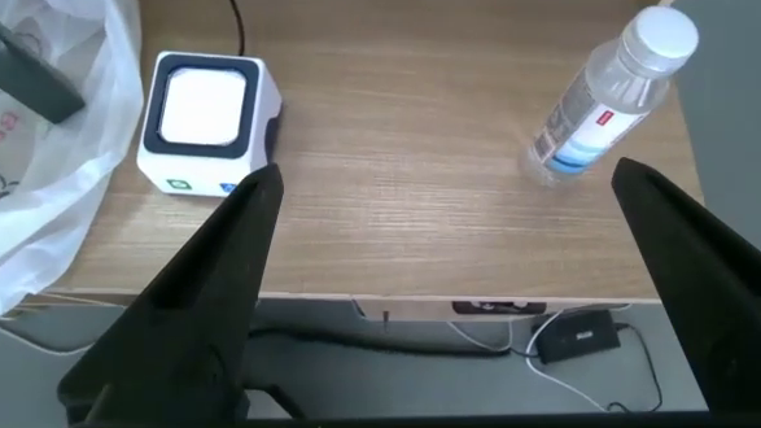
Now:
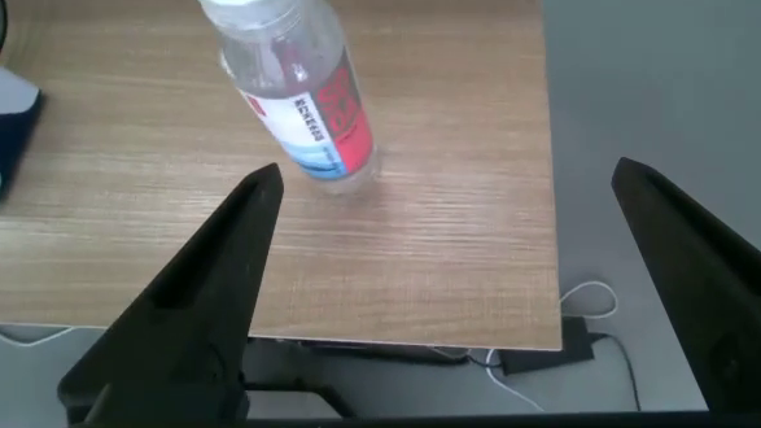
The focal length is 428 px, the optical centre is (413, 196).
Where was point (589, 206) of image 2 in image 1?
hidden
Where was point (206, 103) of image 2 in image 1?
[424, 113]
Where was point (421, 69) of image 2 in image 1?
hidden
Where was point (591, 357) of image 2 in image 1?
[617, 344]
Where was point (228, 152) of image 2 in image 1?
[451, 154]
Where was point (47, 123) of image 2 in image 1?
[289, 128]
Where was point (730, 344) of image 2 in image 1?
on the gripper
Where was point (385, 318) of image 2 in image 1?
[597, 283]
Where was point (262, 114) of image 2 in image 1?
[599, 124]
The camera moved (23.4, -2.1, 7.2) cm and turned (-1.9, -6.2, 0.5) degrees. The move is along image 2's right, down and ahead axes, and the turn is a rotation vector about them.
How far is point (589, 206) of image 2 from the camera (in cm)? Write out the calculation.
Match in image 1: hidden, so can't triangulate
Depth ≈ 108.5 cm
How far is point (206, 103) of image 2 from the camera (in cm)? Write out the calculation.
Match in image 1: (424, 113)
Lens distortion: small
With the camera's turn undone = (424, 113) rotated by (1.9, 6.2, -0.5) degrees = (470, 97)
Shift in x = 470 - 206 = 264 px
Pixels from centre = 470 - 413 = 57 px
Depth = (focal length * move right - pixels from centre * move ahead) / shift = (428 * 23.4 - 57 * 7.2) / 264 = (10015.2 - 410.4) / 264 = 9604.8 / 264 = 36.4 cm
